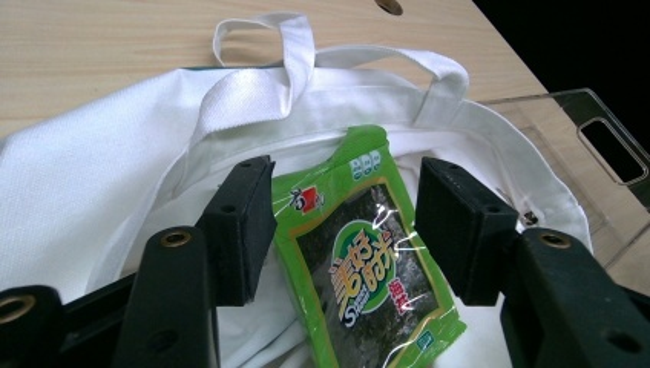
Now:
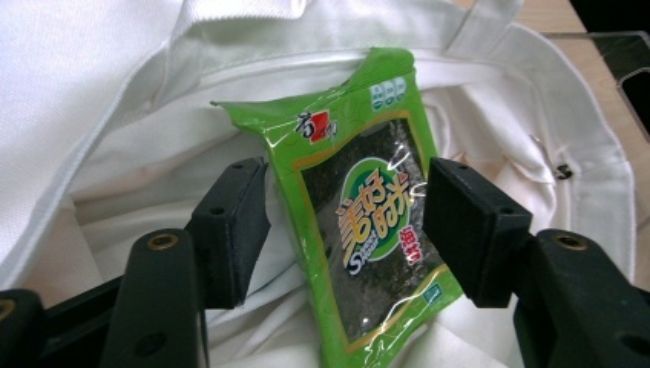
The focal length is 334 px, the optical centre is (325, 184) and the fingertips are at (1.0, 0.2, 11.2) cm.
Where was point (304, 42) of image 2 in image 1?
[292, 128]
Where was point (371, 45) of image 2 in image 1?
[349, 124]
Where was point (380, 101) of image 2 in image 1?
[360, 172]
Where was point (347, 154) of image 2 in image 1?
[334, 219]
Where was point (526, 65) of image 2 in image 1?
[483, 130]
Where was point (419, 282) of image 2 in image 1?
[411, 331]
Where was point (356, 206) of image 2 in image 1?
[346, 264]
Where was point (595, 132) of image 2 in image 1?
[549, 183]
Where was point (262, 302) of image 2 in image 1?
[269, 359]
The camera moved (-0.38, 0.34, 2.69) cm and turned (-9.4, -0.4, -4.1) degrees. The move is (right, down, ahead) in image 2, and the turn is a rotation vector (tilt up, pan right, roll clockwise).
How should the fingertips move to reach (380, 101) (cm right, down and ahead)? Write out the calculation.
Match in image 1: (360, 172)
Lens distortion: small
Without the rotation = (360, 172) rotated by (9.4, 0.4, 4.1) degrees = (366, 119)
Parallax in y = 119 - 101 = 18 px
Pixels from centre = 119 - 184 = -65 px
Depth = (focal length * move down - pixels from centre * move ahead) / parallax = (334 * 0.34 - (-65) * 2.69) / 18 = (113.56 - (-174.85)) / 18 = 288.41 / 18 = 16.0 cm
Right of the camera = (x - centre x) * depth / focal length = (380 - 325) * 16.0 / 334 = 2.6 cm
Down from the camera = (y - centre y) * depth / focal length = (101 - 184) * 16.0 / 334 = -4.0 cm
From the fingertips = (right, down, depth) - fingertips = (2.6, -4.0, 16.0) - (1.0, 0.2, 11.2) = (1.6, -4.2, 4.8) cm
Would closing now pinch that exact spot? no
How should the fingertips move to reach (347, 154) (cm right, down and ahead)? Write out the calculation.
Match in image 1: (334, 219)
Lens distortion: small
Without the rotation = (334, 219) rotated by (9.4, 0.4, 4.1) degrees = (336, 165)
Parallax in x = 336 - 347 = -11 px
Pixels from centre = 336 - 325 = 11 px
Depth = (focal length * move right - pixels from centre * move ahead) / parallax = (334 * (-0.38) - 11 * 2.69) / (-11) = (-126.92 - 29.59) / (-11) = -156.51 / (-11) = 14.2 cm
Right of the camera = (x - centre x) * depth / focal length = (347 - 325) * 14.2 / 334 = 0.9 cm
Down from the camera = (y - centre y) * depth / focal length = (154 - 184) * 14.2 / 334 = -1.3 cm
From the fingertips = (right, down, depth) - fingertips = (0.9, -1.3, 14.2) - (1.0, 0.2, 11.2) = (-0.1, -1.5, 3.0) cm
Would closing now pinch that exact spot? no
